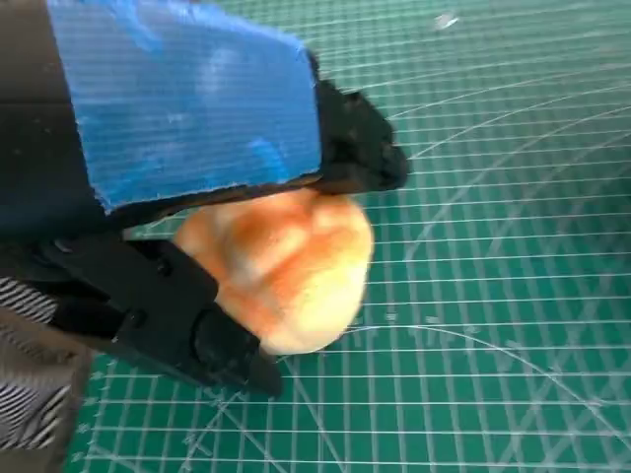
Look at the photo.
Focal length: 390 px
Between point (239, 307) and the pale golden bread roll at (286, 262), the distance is 2 cm.
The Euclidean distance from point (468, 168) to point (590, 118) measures 7 cm.
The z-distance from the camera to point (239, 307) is 12 cm.
